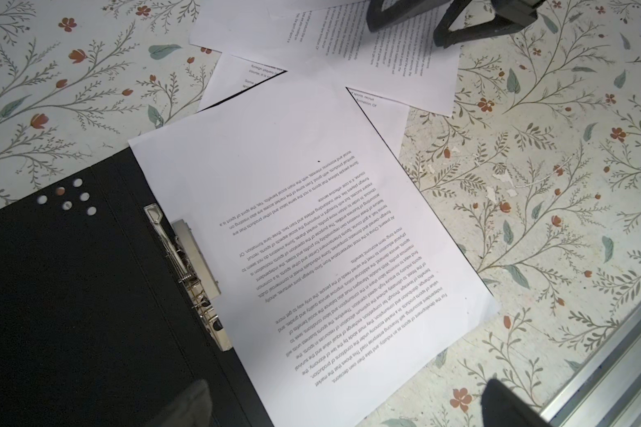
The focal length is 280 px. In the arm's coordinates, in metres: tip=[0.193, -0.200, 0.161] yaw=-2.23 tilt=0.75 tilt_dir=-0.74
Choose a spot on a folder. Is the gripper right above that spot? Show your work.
Folder: at (58, 311)
Spot straight below the gripper: (328, 353)
Error right in the picture ≈ -0.221 m
Error up in the picture ≈ 0.032 m
Picture right, in the arm's axes = (cos(yaw), sin(yaw)) = (cos(-2.23), sin(-2.23)) = (-0.612, -0.790)
Picture up, in the arm's axes = (-sin(yaw), cos(yaw)) = (0.790, -0.612)
Move = error right · picture right + error up · picture up = -0.221 · (-0.612, -0.790) + 0.032 · (0.790, -0.612) = (0.161, 0.155) m
Goal = tip + move = (0.193, -0.200) + (0.161, 0.155) = (0.354, -0.045) m
Distance to move = √(0.161² + 0.155²) = 0.223 m
Lined up (within 0.02 m)? 0.223 ≥ 0.02, so no
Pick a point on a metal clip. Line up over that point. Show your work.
Metal clip: at (194, 265)
Spot straight below the gripper: (328, 353)
Error right in the picture ≈ -0.109 m
Error up in the picture ≈ 0.064 m
Picture right, in the arm's axes = (cos(yaw), sin(yaw)) = (cos(-2.23), sin(-2.23)) = (-0.612, -0.790)
Picture up, in the arm's axes = (-sin(yaw), cos(yaw)) = (0.790, -0.612)
Move = error right · picture right + error up · picture up = -0.109 · (-0.612, -0.790) + 0.064 · (0.790, -0.612) = (0.117, 0.047) m
Goal = tip + move = (0.193, -0.200) + (0.117, 0.047) = (0.310, -0.153) m
Distance to move = √(0.117² + 0.047²) = 0.126 m
Lined up to begin with (within 0.02 m)? 0.126 ≥ 0.02, so no
